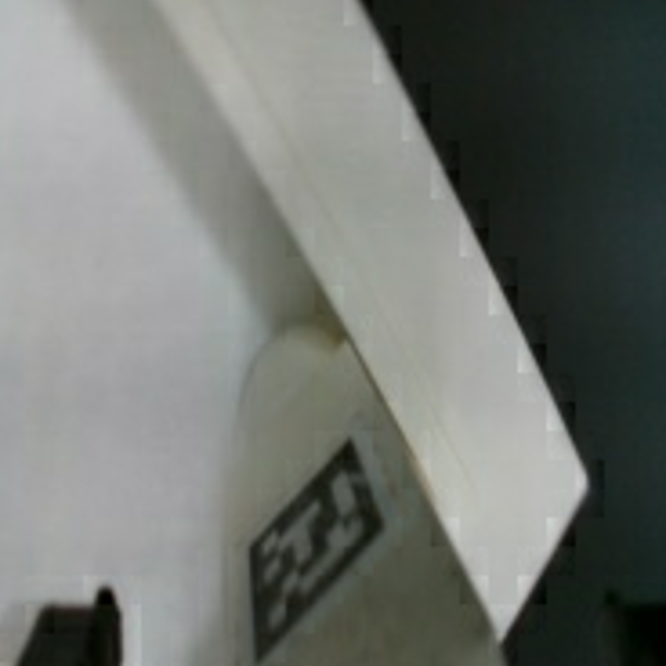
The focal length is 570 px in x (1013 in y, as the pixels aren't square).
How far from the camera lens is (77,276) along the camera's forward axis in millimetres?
129

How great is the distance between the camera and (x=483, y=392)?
0.411 ft

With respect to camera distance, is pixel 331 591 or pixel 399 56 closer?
pixel 331 591

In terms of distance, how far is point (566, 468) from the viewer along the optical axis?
0.434 feet

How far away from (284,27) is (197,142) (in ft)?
0.110

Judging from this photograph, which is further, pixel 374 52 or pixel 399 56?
pixel 399 56

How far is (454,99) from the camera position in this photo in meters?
0.144

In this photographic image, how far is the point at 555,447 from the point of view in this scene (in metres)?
0.131

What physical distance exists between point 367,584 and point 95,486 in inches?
3.47

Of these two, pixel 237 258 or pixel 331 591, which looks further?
pixel 237 258

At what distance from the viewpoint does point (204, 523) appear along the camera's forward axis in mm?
143

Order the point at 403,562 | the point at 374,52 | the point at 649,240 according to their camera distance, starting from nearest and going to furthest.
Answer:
the point at 403,562 → the point at 374,52 → the point at 649,240

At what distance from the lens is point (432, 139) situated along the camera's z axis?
0.472ft

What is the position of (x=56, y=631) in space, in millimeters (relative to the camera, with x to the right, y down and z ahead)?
(-36, 22, 75)

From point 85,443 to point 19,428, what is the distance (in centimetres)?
1.4

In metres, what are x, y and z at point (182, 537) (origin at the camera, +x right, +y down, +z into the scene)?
(-0.038, 0.029, 0.143)

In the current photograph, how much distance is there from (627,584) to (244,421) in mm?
121

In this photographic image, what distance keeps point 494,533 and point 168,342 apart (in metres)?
0.080

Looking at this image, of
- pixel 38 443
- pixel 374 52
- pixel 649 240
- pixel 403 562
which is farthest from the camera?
pixel 649 240

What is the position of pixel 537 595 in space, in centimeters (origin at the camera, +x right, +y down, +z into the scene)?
(6.0, 4.3, 16.9)

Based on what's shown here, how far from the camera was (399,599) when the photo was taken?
6.9cm

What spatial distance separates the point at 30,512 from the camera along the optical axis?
13.5 cm

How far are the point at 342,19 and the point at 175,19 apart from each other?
31 millimetres
